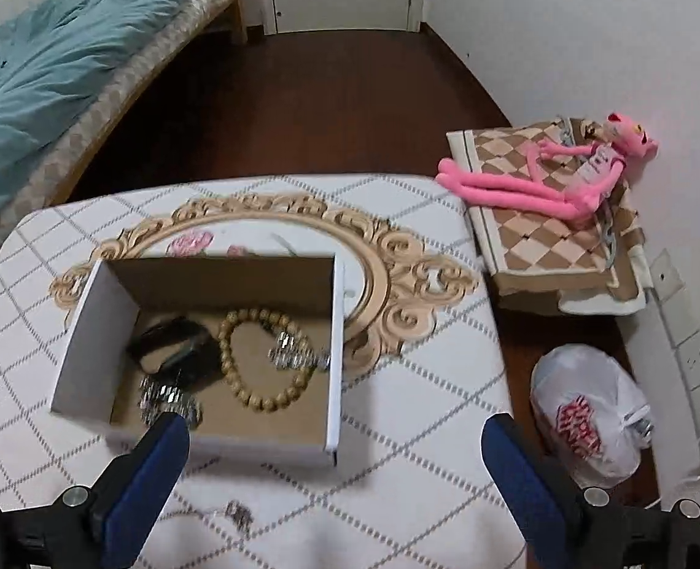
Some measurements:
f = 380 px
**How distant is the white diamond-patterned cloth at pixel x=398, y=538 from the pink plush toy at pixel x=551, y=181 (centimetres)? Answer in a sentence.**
The Euclidean distance from the pink plush toy at pixel x=551, y=181 to the white diamond-patterned cloth at pixel x=398, y=538 measures 78.5 cm.

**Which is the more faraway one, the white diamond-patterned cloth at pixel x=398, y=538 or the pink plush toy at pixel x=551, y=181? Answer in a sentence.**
Seen from the camera, of the white diamond-patterned cloth at pixel x=398, y=538 and the pink plush toy at pixel x=551, y=181 the further one is the pink plush toy.

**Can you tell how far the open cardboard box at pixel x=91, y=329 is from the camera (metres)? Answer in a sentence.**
From the lens, the open cardboard box at pixel x=91, y=329 is about 0.217 m away.

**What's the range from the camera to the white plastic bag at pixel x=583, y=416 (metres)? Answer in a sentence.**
The white plastic bag at pixel x=583, y=416 has a depth from the camera of 0.499 m.

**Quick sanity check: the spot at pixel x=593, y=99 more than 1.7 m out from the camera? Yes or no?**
no

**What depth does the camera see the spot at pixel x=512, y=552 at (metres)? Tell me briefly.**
The depth of the spot at pixel x=512, y=552 is 0.187 m.

